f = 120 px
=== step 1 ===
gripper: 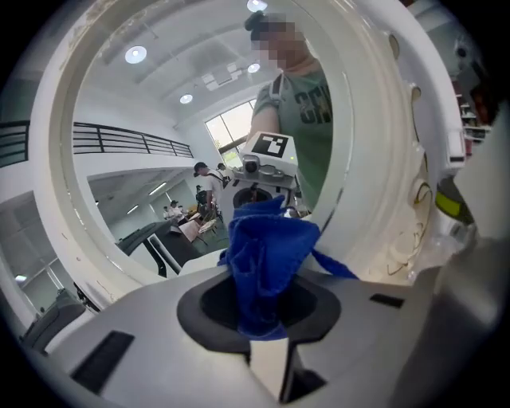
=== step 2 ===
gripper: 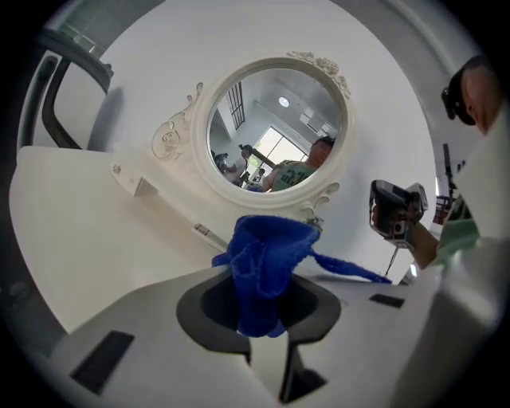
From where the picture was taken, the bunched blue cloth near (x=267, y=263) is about 0.08 m away.
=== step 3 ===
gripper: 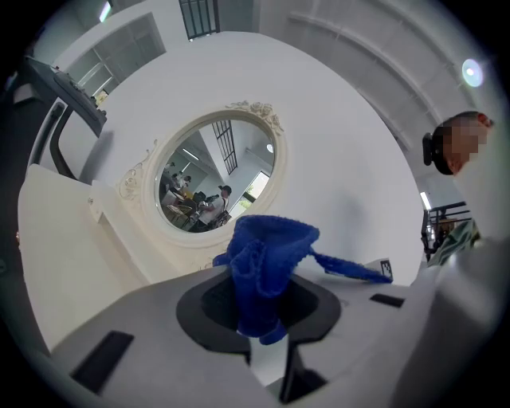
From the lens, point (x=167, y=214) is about 0.41 m away.
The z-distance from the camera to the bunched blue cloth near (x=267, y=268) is 0.08 m.
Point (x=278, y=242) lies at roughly 0.09 m from the camera.
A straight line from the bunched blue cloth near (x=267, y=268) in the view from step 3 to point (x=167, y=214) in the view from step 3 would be 0.48 m long.
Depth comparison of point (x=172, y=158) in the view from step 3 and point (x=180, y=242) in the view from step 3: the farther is point (x=172, y=158) in the view from step 3.
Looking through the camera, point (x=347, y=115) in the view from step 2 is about 0.32 m away.
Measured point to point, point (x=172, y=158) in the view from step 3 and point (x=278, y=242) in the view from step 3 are 0.60 m apart.
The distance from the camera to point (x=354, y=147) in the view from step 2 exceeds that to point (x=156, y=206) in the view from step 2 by 0.10 m.
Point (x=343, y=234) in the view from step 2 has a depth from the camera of 0.45 m.
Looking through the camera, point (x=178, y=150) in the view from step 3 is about 0.48 m away.
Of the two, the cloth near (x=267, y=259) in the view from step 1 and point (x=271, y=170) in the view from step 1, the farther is point (x=271, y=170) in the view from step 1.
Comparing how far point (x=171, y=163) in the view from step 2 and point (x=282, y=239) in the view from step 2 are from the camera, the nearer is point (x=282, y=239) in the view from step 2.
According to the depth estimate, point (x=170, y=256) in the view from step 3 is 0.35 m from the camera.
